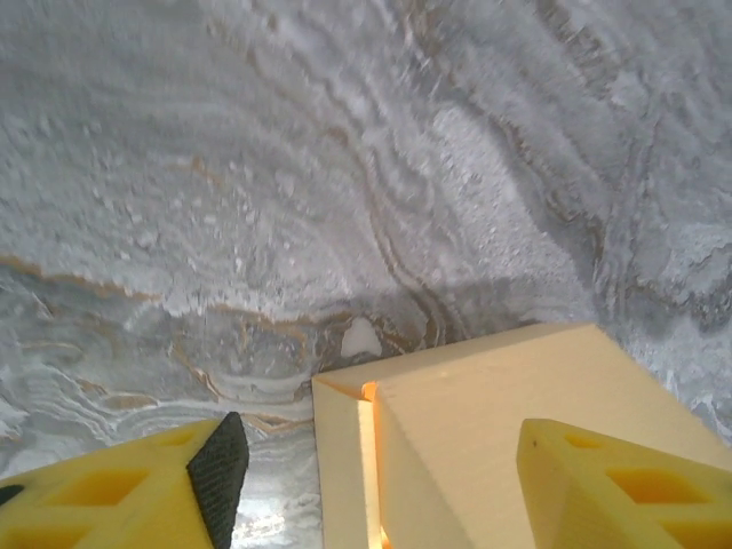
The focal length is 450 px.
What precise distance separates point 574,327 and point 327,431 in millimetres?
136

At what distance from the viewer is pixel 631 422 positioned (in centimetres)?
18.3

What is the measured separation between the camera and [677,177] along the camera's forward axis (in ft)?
1.237

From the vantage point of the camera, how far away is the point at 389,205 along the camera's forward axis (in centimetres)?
21.2

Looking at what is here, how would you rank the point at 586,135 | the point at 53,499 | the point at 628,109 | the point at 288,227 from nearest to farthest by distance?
the point at 53,499, the point at 288,227, the point at 586,135, the point at 628,109

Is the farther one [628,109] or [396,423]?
[628,109]

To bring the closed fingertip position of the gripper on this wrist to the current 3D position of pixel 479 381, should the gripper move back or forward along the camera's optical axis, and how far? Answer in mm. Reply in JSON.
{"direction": "forward", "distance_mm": 81}

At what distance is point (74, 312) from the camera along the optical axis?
5.64 inches

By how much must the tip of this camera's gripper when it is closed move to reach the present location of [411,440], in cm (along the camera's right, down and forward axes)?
(1.1, 1.8, 4.9)

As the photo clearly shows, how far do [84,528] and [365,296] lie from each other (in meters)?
0.152

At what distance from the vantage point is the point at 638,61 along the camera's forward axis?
0.344m

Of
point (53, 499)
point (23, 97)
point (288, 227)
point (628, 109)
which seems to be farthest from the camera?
point (628, 109)

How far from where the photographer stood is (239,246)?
173mm

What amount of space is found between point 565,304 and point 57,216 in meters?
0.271

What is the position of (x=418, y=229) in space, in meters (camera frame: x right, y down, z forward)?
(0.023, -0.023, 0.221)

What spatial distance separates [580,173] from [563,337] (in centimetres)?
13.6

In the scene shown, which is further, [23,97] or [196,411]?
[196,411]

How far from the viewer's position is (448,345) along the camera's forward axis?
0.733 feet

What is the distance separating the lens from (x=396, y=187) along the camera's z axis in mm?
214

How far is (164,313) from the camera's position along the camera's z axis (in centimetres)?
15.8

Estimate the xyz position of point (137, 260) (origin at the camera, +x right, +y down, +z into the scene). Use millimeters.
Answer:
(-80, -5, 153)

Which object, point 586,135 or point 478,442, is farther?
point 586,135

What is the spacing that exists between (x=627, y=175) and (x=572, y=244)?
0.294 feet

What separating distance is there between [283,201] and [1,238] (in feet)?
0.302

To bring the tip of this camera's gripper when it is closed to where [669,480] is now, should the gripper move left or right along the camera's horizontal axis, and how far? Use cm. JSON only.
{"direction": "right", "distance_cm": 4.4}

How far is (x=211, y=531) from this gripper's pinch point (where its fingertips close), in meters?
0.034

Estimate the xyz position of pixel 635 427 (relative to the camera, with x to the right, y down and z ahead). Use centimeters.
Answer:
(10.7, 6.2, 18.1)
